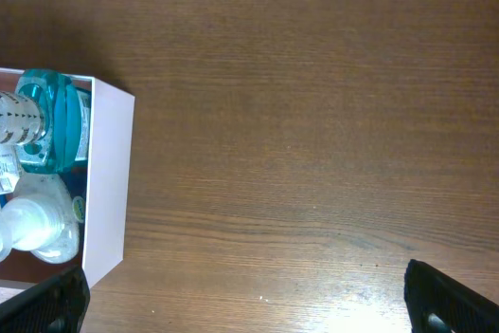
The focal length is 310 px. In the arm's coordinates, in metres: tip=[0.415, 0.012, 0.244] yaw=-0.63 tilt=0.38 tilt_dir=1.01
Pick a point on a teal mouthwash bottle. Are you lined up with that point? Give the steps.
Teal mouthwash bottle: pixel (34, 118)
Going straight down, the gripper lands at: (242, 190)
Offset right in the image: about -0.139 m
Offset up in the image: about 0.063 m
Image right, in the arm's axes = (cos(yaw), sin(yaw)) = (cos(-0.63), sin(-0.63)) = (0.808, -0.589)
Image up, in the arm's axes = (-sin(yaw), cos(yaw)) = (0.589, 0.808)
Move = offset right * image right + offset up * image up = -0.139 * (0.808, -0.589) + 0.063 * (0.589, 0.808) = (-0.075, 0.133) m
New position = tip + move = (0.415, 0.012) + (-0.075, 0.133) = (0.340, 0.145) m
Length of the move = sqrt((-0.075)^2 + 0.133^2) = 0.153 m
Lined up (within 0.02 m)? 0.153 >= 0.02, so no
